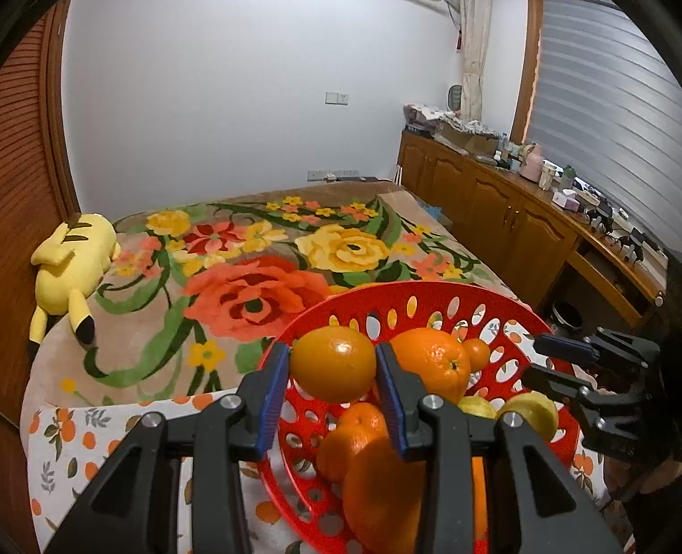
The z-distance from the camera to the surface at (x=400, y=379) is 9.1 centimetres.
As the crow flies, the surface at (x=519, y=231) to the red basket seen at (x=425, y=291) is 134.1 centimetres.
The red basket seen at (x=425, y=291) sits 24.8 centimetres from the camera.
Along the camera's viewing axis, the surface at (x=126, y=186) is 140.4 centimetres out.
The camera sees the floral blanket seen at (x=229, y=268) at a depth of 79.4 centimetres.
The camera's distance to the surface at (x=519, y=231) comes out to 122.8 centimetres.
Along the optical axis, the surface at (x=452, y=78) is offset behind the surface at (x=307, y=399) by 157.4 centimetres.
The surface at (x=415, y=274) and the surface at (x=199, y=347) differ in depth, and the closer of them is the surface at (x=199, y=347).
